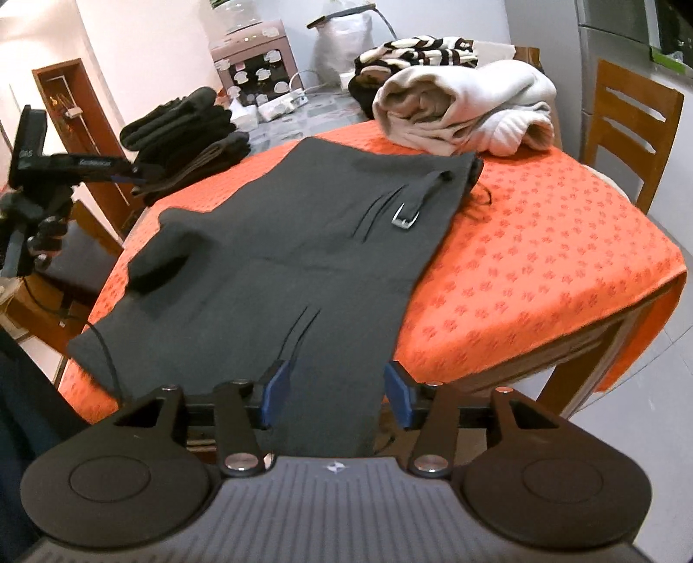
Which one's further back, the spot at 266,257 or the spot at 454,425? The spot at 266,257
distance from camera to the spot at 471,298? 10.0 in
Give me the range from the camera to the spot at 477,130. 15.3 in
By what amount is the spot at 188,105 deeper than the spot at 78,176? 12.2 in
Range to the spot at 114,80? 37.3 in
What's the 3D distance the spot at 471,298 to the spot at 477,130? 11.2 in
